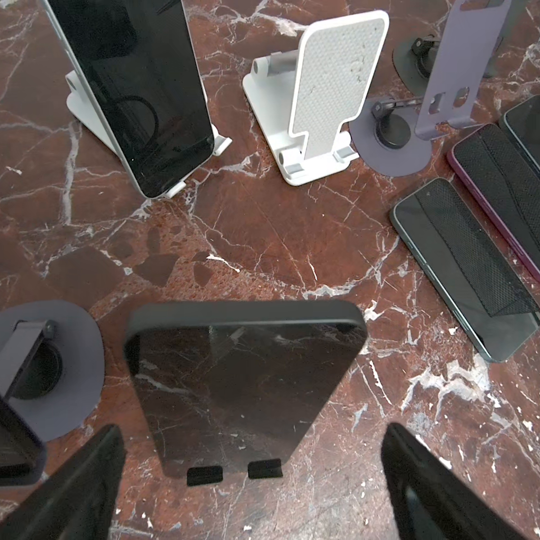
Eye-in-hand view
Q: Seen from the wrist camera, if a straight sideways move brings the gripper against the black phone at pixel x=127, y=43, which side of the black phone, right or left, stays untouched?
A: Left
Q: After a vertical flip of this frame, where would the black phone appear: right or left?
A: Left
